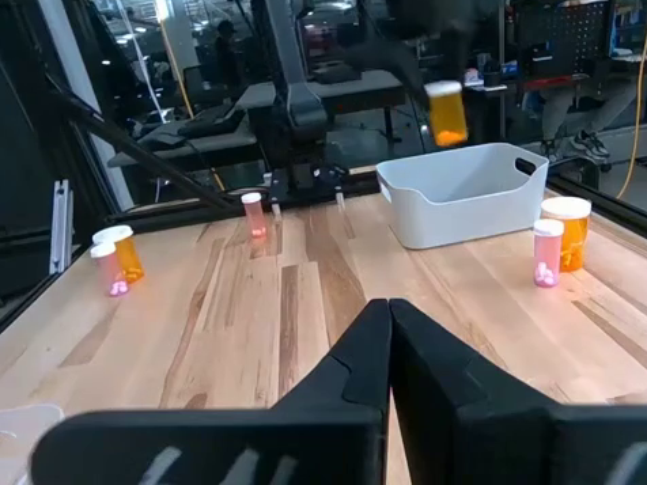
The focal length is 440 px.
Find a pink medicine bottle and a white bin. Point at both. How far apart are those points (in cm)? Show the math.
Pink medicine bottle: pixel (549, 227), depth ≈ 40.8 cm
White bin: pixel (456, 188), depth ≈ 66.4 cm
Difference in the image plane ≈ 7.2 cm
Depth difference = 66.4 - 40.8 = 25.6 cm
Straight-line distance = √(difference in the image plane² + depth difference²) = √(7.2² + 25.6²) = 26.6 cm
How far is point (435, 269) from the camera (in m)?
0.48
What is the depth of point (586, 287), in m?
0.42
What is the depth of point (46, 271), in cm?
64.4
